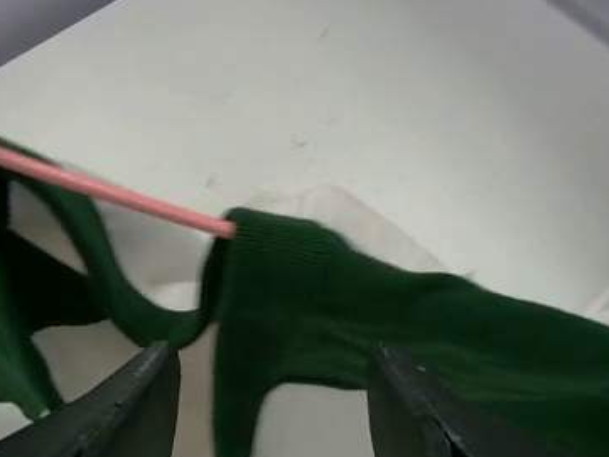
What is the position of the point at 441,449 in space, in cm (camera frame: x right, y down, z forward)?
(1.8, 2.9, 8.5)

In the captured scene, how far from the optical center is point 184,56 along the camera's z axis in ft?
2.21

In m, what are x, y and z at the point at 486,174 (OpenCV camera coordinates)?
(0.154, -0.045, 0.576)

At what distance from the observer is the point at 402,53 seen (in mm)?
651

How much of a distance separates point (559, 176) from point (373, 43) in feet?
0.72

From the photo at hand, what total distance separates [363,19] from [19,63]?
36.1cm

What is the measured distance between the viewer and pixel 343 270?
0.635ft

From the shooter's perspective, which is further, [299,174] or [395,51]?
[395,51]

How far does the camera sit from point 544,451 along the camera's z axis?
0.09 m

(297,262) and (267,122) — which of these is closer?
(297,262)

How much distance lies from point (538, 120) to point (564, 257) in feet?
0.44

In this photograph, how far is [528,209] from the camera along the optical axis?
1.823 feet

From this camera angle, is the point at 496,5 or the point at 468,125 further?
the point at 496,5

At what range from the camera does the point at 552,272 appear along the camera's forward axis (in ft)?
1.73

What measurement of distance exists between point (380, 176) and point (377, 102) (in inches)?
3.23

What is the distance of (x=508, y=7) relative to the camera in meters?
0.67

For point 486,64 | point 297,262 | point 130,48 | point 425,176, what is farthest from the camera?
point 130,48

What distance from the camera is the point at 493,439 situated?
0.09 meters

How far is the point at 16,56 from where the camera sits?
0.74 metres

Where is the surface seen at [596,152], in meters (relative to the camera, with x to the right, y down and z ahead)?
(0.247, -0.064, 0.577)

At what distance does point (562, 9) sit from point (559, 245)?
26.1 centimetres

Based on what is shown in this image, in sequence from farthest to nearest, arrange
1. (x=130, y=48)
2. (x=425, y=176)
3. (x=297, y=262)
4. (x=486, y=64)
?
(x=130, y=48)
(x=486, y=64)
(x=425, y=176)
(x=297, y=262)

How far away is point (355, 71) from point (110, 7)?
28.3 cm
